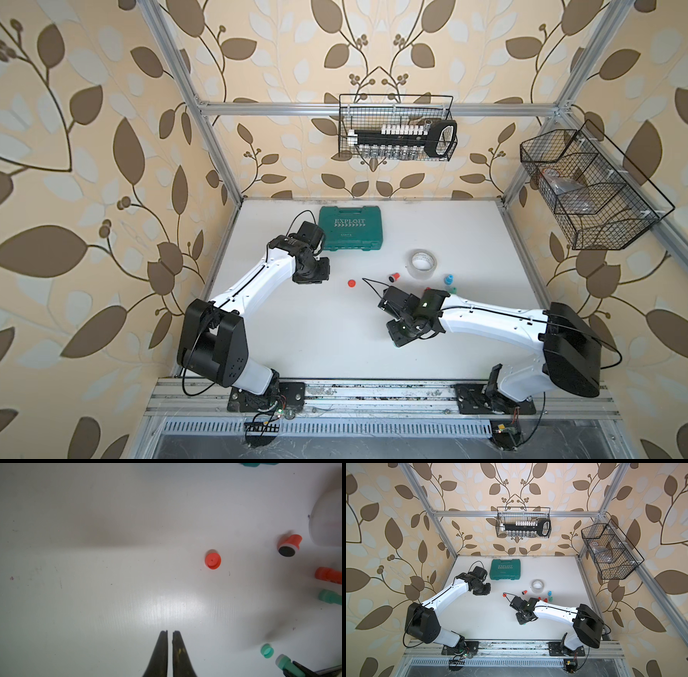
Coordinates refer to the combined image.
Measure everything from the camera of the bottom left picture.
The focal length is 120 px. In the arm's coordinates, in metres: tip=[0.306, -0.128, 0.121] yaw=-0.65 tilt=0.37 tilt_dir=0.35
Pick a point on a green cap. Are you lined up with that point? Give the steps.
Green cap: pixel (267, 650)
Where the gripper would land: (157, 590)
Error right in the image: about 0.241 m
Error up in the image: about -0.146 m
Image right, in the arm's axes = (cos(yaw), sin(yaw)) = (cos(-0.65), sin(-0.65)) = (0.796, -0.605)
Image up, in the arm's axes = (-sin(yaw), cos(yaw)) = (0.605, 0.796)
Move = error right * image right + error up * image up = 0.241 * (0.796, -0.605) + (-0.146) * (0.605, 0.796) = (0.104, -0.262) m
Target = tip + move = (0.306, -0.128) + (0.104, -0.262) = (0.410, -0.390) m
Length of the move = sqrt(0.104^2 + (-0.262)^2) = 0.282 m
Lined up (within 0.02 m)? 0.282 >= 0.02, so no
